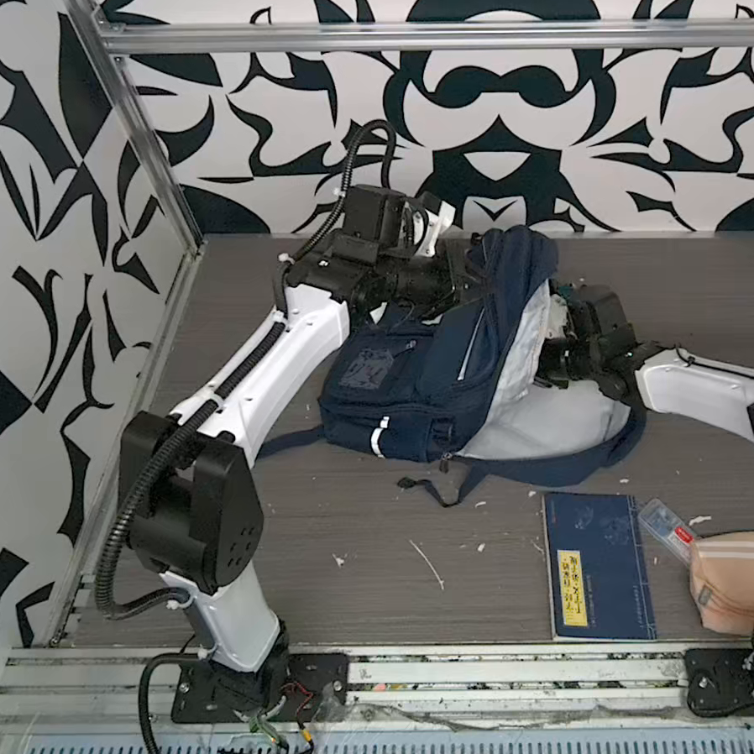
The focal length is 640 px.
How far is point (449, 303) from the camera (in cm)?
75.8
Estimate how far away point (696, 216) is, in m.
1.26
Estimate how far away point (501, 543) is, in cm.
86.9
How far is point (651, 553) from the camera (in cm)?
85.7
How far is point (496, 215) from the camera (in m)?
1.26
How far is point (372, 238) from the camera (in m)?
0.67
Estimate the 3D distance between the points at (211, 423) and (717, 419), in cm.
45.8
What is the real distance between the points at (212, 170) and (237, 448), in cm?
82.1
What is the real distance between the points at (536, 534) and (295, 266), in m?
0.51
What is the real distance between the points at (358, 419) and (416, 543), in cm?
19.4
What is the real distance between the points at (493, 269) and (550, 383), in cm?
18.4
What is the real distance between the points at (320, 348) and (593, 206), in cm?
80.5
